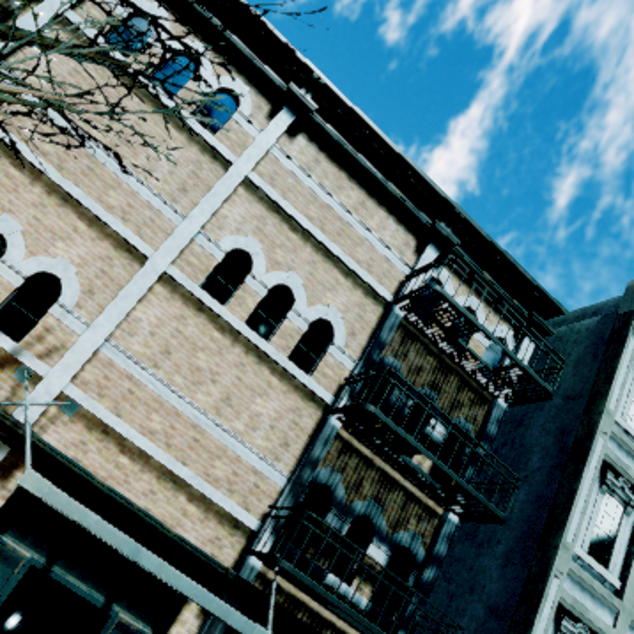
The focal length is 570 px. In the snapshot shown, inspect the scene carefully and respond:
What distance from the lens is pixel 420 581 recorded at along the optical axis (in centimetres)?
980

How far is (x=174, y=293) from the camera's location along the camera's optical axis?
9250 mm

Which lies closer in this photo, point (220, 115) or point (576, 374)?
point (220, 115)

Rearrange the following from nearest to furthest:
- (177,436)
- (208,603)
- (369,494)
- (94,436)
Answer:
1. (208,603)
2. (94,436)
3. (177,436)
4. (369,494)

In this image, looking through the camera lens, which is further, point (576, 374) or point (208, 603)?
point (576, 374)

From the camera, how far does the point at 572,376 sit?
13.4 meters

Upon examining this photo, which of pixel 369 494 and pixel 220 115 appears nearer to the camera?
pixel 369 494

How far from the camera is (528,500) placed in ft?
38.4

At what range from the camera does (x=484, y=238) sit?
12534 mm

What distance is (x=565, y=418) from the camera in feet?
41.2

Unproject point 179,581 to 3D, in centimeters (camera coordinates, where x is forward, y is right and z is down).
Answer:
(538, -135, 260)

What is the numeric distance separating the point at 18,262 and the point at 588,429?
35.9 ft

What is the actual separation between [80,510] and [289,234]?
6.64 meters

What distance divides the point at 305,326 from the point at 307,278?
932mm

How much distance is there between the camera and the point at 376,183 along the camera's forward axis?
1188 centimetres

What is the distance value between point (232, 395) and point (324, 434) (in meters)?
1.74

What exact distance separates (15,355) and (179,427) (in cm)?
261

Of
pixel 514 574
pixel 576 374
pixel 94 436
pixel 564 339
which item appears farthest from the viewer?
pixel 564 339

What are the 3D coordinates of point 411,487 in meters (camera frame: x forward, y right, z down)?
(10.41, 1.72, 3.16)

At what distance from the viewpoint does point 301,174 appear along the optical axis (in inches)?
437

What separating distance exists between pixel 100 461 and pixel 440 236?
7.99 meters

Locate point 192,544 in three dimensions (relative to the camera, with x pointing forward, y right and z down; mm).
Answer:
(8127, -1855, 3360)

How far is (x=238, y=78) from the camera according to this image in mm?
10967
